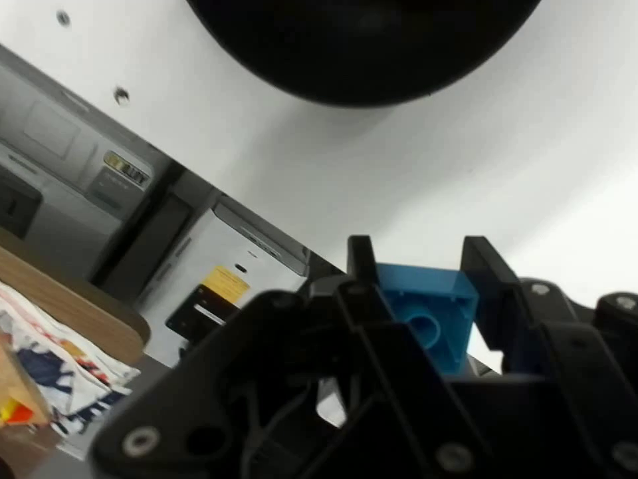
Query: When you look at this photo, can you tell me which of the two, pixel (354, 134) or pixel (351, 265), is positioned farther away from the camera that took it?
Result: pixel (354, 134)
Query: Does pixel (219, 169) appear closer to the camera than pixel (492, 310) in this picture? Yes or no?
Result: no
Query: What's the camera depth reading for pixel (303, 177)?
Result: 14 inches
Query: How far from the camera would you say pixel (113, 68) is?
Result: 12 inches
Query: Distance, pixel (303, 177) to pixel (351, 265)?
Result: 8 inches
Query: Please estimate how far pixel (354, 134) lies from pixel (439, 284).
Result: 8 inches
